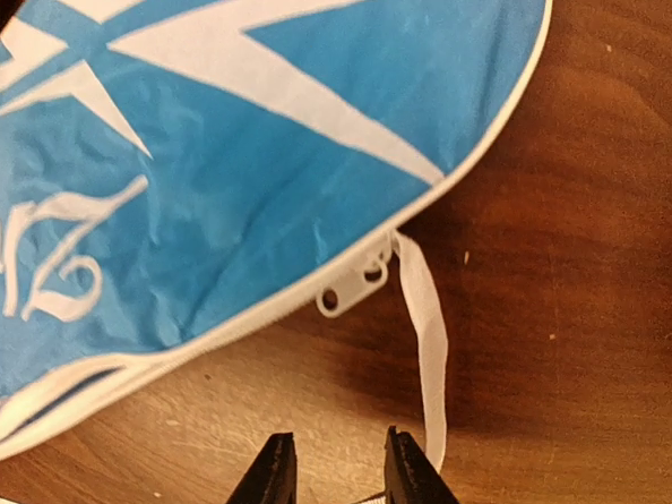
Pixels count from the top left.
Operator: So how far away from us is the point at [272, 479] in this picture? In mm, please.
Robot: 71 mm
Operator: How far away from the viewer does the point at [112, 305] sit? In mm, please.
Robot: 113 mm
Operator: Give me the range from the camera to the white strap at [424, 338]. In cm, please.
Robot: 11.4 cm
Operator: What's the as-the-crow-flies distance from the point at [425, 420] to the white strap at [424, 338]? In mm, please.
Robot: 28 mm
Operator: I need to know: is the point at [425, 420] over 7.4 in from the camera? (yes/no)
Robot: No
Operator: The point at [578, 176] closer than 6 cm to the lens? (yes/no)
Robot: No
